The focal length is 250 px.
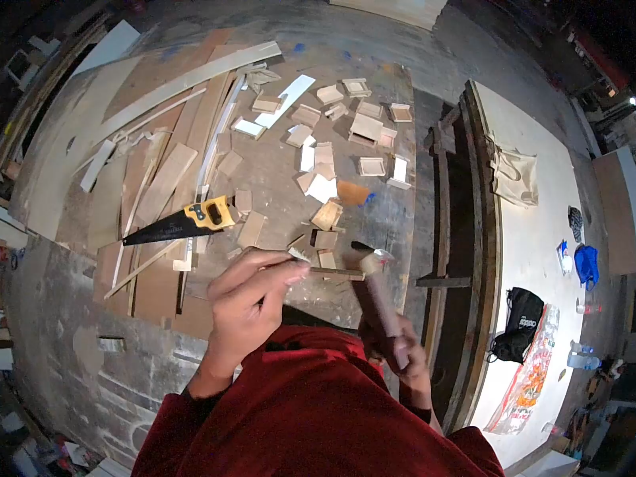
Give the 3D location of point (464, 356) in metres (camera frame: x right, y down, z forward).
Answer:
(0.692, 0.557, 0.910)

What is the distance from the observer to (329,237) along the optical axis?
2.415ft

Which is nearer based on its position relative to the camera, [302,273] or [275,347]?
[302,273]

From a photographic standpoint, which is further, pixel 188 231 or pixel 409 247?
pixel 409 247

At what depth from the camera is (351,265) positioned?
75.3cm

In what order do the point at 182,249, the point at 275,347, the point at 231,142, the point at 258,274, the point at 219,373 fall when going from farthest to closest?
the point at 231,142
the point at 182,249
the point at 275,347
the point at 219,373
the point at 258,274

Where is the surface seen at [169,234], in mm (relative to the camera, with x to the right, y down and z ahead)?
(-430, -12, 619)

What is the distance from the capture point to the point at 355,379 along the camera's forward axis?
339 millimetres

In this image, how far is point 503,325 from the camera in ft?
2.514

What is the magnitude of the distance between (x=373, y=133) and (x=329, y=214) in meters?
0.325

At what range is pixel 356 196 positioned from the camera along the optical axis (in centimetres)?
77.5

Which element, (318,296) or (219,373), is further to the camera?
(318,296)

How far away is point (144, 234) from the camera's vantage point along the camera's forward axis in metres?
0.620

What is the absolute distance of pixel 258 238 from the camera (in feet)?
2.354

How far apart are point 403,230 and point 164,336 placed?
4.714 feet

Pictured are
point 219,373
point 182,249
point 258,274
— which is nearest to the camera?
point 258,274

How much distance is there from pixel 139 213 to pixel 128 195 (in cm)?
10.2

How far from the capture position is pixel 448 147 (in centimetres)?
141.2

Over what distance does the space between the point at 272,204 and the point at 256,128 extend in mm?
278

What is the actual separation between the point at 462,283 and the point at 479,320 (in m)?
0.239

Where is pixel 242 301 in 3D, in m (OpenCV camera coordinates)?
(-0.065, 0.055, 0.203)

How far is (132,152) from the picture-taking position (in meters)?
0.668

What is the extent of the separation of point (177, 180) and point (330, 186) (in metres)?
0.478
